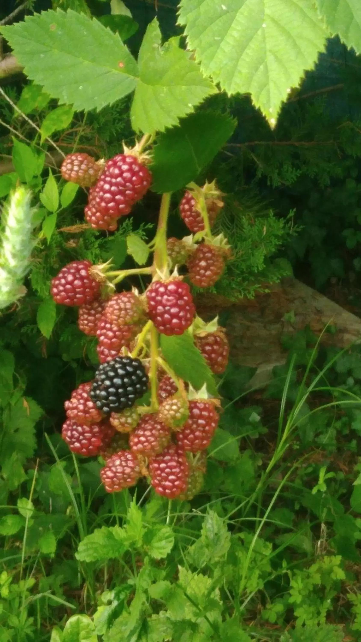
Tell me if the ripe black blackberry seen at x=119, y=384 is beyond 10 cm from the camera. Yes
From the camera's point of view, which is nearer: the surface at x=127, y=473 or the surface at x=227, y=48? The surface at x=227, y=48 is nearer the lens.
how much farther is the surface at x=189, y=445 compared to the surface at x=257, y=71 That's about 5.5 cm.
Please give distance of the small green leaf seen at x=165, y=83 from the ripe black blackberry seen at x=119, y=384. It comes to 11.2 cm.
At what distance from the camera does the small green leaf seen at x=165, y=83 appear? 32.7 cm.
